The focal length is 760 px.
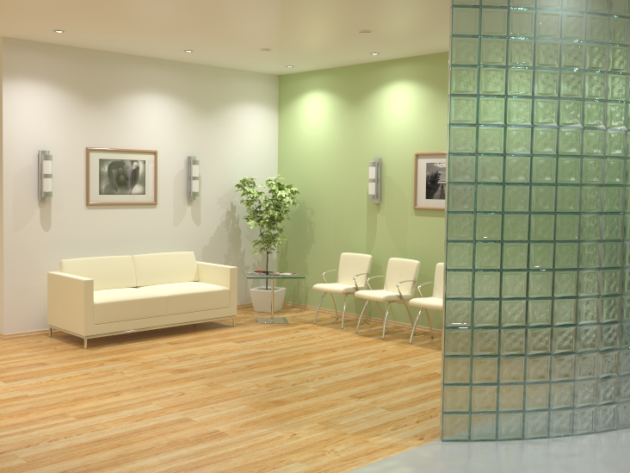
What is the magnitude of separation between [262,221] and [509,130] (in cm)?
550

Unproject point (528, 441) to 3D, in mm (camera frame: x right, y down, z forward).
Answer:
(1497, 1435, 5446)

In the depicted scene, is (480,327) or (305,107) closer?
(480,327)

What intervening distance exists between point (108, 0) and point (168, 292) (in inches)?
139

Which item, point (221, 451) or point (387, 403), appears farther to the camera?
point (387, 403)

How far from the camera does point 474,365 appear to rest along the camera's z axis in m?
5.37

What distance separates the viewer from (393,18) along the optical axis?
7214 mm

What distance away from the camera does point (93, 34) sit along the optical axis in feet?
26.5

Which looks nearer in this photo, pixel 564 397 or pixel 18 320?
pixel 564 397

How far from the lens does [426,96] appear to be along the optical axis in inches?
364

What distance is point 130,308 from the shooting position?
329 inches

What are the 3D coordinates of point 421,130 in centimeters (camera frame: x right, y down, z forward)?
(129, -129, 932)

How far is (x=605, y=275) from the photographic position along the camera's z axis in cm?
560

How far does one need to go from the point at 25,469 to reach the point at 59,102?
5.18 meters

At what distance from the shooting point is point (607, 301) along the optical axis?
18.5 feet

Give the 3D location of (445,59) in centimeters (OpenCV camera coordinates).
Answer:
(154, -208, 904)

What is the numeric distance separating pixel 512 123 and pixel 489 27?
674 mm

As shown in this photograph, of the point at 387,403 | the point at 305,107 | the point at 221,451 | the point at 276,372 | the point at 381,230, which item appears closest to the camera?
the point at 221,451

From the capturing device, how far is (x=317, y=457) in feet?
16.5

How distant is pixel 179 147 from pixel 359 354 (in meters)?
3.79

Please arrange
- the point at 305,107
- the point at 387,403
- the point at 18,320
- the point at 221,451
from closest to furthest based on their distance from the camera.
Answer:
the point at 221,451 → the point at 387,403 → the point at 18,320 → the point at 305,107

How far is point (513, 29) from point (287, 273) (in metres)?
5.20

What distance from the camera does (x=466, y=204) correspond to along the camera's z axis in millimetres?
5297
